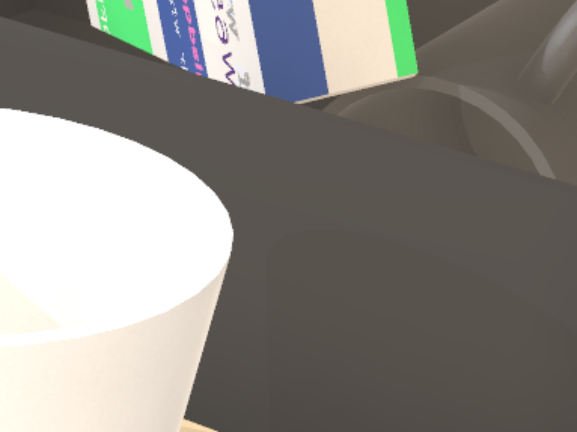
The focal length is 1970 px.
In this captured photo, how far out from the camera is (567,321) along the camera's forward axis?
371 mm

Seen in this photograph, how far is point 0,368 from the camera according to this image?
0.259 metres

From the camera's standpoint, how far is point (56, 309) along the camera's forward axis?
1.104 ft

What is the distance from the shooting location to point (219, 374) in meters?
0.412

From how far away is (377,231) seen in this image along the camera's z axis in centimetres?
38.4

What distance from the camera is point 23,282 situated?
0.338 m

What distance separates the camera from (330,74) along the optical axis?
419 millimetres

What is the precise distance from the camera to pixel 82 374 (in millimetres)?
266
